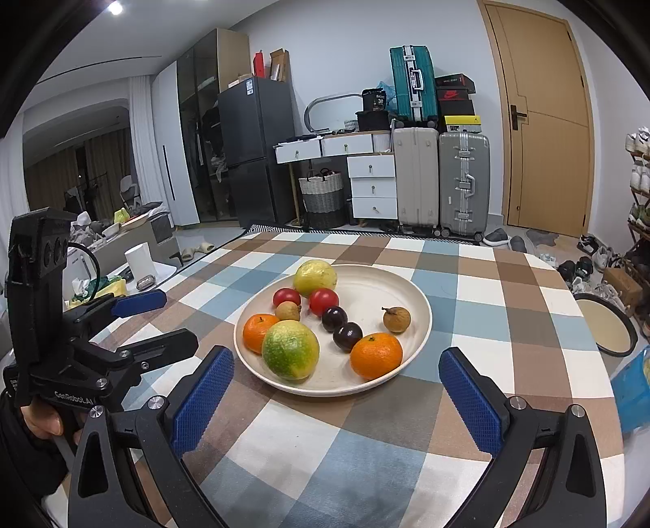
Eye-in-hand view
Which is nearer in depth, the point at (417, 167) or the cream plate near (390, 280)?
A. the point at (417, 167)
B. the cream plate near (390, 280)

B.

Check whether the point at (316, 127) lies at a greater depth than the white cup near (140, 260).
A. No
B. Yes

B.

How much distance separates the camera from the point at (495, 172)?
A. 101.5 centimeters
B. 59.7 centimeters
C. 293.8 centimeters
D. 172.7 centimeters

D.

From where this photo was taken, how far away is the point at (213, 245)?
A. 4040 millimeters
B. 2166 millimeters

B.

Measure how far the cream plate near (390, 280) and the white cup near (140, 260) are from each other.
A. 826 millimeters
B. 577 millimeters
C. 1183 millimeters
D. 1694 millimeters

A.

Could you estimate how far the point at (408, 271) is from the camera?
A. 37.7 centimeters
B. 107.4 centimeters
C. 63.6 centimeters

A.

